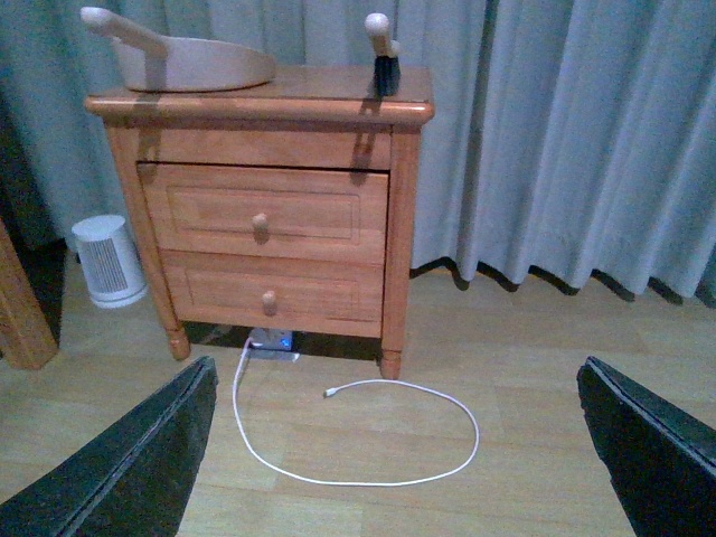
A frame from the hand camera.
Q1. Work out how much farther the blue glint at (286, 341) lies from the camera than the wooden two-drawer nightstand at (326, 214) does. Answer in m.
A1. 0.249 metres.

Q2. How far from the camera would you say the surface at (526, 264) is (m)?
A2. 1.012 metres.

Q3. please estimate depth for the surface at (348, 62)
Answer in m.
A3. 0.839 metres.

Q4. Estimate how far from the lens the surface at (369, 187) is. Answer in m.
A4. 0.628 metres.

